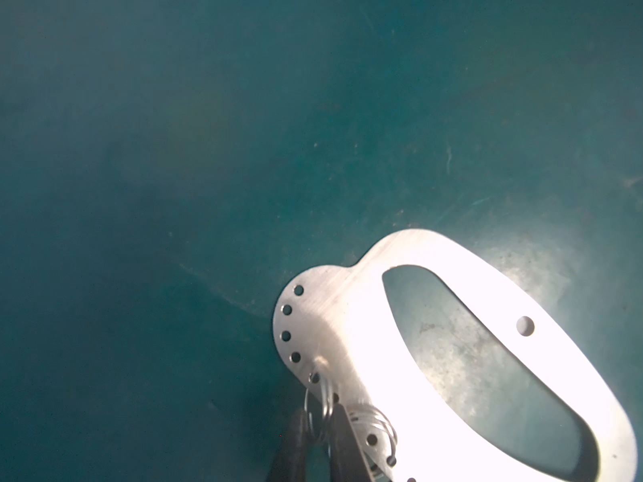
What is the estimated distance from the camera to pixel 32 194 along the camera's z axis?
11.0cm

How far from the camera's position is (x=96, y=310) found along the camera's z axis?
0.341 ft

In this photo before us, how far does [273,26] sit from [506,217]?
0.398 ft

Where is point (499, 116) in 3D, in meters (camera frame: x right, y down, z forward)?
(0.073, -0.047, 0.119)

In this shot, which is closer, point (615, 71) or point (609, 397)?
point (609, 397)

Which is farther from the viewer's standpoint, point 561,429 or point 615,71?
point 615,71

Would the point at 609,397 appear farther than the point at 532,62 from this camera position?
No

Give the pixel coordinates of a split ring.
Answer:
(325, 409)

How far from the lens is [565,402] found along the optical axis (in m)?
0.10

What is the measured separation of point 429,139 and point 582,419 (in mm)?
117

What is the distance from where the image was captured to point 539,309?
10.7 cm

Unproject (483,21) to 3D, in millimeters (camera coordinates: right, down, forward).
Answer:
(67, -85, 124)

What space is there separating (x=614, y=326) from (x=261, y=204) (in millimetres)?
147

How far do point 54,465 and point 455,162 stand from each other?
19.5cm

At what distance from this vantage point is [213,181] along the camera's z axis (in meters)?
0.11

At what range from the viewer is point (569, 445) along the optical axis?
0.10m

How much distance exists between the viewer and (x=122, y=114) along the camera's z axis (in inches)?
4.55

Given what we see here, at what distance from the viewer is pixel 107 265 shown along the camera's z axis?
0.11 meters
